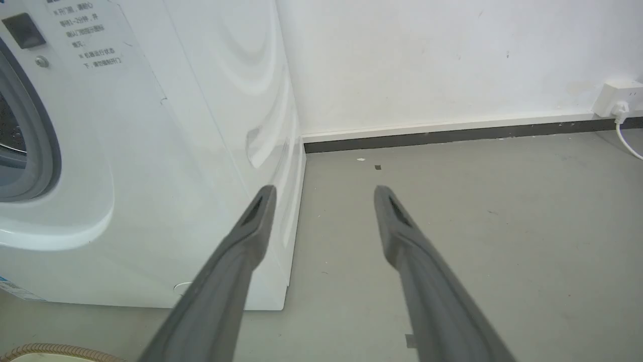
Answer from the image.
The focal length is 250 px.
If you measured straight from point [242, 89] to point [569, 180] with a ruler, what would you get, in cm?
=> 78.8 cm
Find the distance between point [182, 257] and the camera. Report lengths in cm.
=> 32.5 cm
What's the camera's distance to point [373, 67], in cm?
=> 64.4 cm
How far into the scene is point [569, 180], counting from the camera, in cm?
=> 59.4 cm
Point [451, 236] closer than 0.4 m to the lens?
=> no
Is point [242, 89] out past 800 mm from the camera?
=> no
